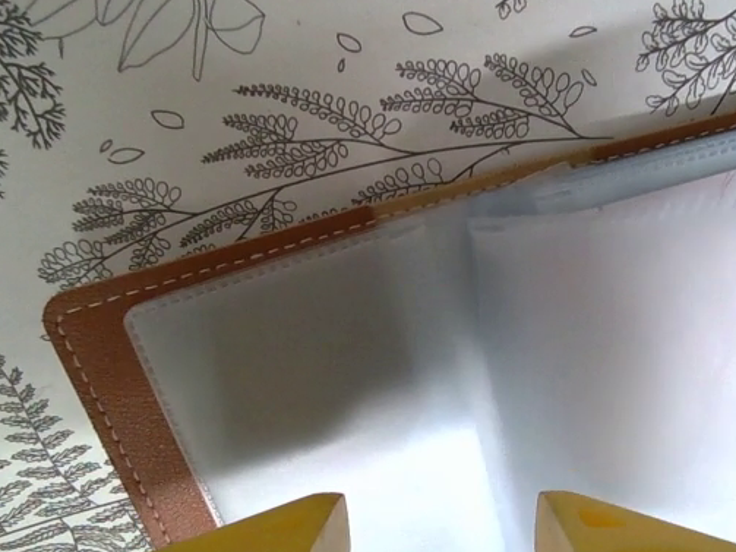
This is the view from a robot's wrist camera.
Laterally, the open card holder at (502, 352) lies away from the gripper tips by 1.2 centimetres to the right.
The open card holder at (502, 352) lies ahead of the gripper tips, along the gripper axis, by 3.1 centimetres.
